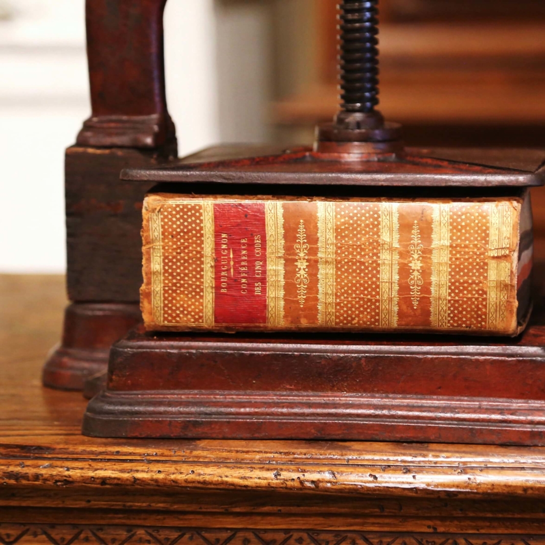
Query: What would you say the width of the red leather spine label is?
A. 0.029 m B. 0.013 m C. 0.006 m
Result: A.
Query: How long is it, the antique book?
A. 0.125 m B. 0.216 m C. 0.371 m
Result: B.
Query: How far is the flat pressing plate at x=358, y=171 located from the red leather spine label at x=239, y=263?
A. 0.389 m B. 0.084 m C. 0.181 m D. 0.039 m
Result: B.
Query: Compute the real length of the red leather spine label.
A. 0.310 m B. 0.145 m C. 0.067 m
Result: C.
